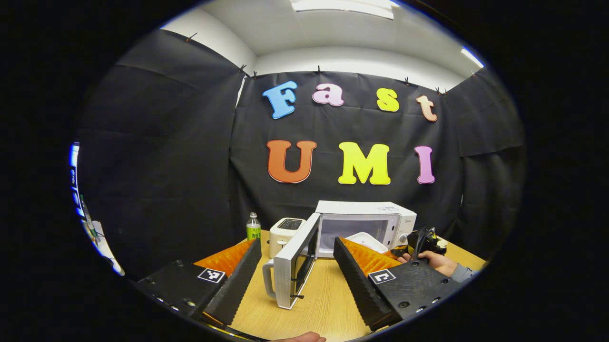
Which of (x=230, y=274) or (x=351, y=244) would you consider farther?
(x=351, y=244)

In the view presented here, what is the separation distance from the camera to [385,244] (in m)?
0.485

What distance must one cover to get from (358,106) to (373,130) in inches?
8.82

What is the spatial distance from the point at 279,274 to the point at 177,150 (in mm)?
814

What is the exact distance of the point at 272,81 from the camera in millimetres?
1001

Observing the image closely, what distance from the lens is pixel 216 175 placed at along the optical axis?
0.856m

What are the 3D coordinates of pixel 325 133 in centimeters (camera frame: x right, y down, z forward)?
(14.8, -29.0, 93.4)

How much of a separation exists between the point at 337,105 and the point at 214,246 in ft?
4.526

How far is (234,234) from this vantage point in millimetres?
971

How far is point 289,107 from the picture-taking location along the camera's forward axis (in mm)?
972

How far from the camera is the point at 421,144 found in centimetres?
81.2

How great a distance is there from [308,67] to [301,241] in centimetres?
144.4

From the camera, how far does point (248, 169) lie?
962 mm

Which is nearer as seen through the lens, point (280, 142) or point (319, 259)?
point (319, 259)

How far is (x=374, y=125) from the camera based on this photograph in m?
0.891

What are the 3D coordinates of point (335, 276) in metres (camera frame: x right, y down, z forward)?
(0.112, 0.401, 0.398)
